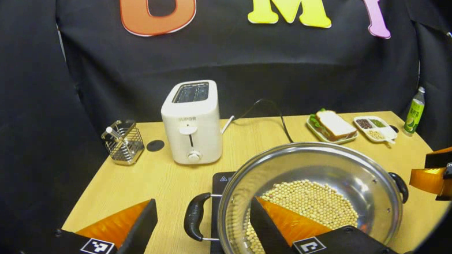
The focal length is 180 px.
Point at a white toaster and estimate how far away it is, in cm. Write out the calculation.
Location: (191, 120)
Edge pixels: (164, 126), (219, 120)
Span in the image = √((219 - 164)² + (126 - 120)²) = 55 px
Physical span ≈ 10.9 cm
Depth = focal length × physical span / span in the image = 180 × 10.9 / 55 = 35.7 cm
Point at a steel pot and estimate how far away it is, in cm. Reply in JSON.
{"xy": [360, 175], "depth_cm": 21.4}
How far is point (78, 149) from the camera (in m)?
0.575
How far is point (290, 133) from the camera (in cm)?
49.0
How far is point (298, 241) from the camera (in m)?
0.071
